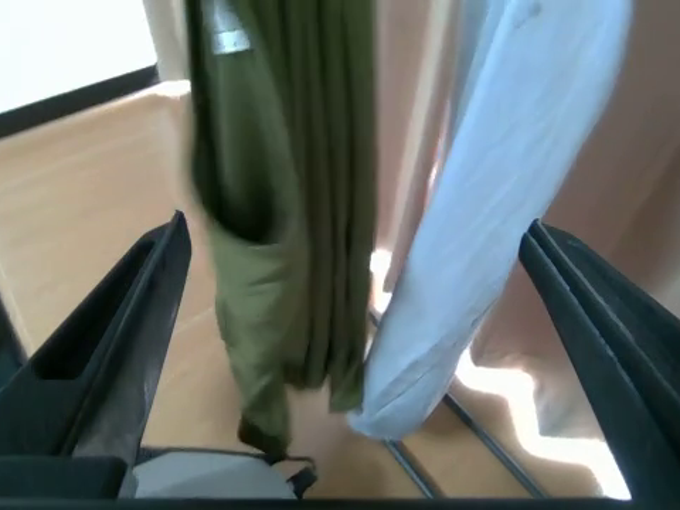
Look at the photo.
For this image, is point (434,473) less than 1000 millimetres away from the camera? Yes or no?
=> yes
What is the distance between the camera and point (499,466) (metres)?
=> ~0.845 metres
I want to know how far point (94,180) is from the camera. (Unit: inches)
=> ~54.4 inches
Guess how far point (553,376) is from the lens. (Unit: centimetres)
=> ~83.1 centimetres
